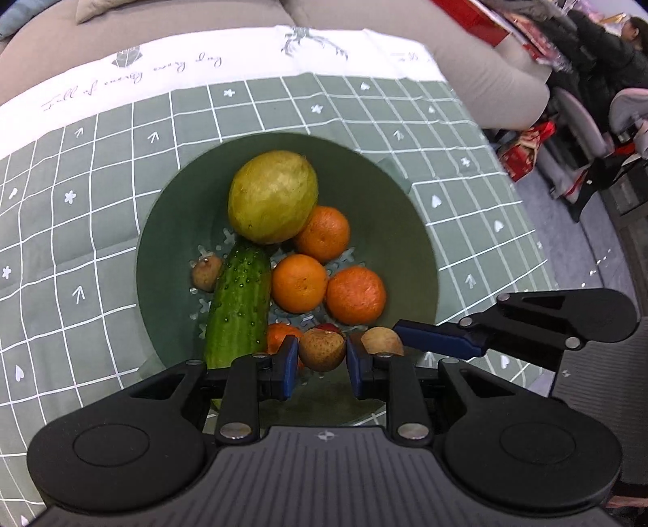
What is the depth value of the spot at (109,382), in cm?
=> Roughly 18.3 centimeters.
The spot at (333,319) or the spot at (379,504), which one's closer?
=> Pretty sure it's the spot at (379,504).
Which sits in front relative to the camera, the spot at (366,323) or the spot at (276,154)?
=> Going with the spot at (276,154).
What's the range from the camera to the spot at (568,292), in cm?
=> 12.4 centimeters or so.
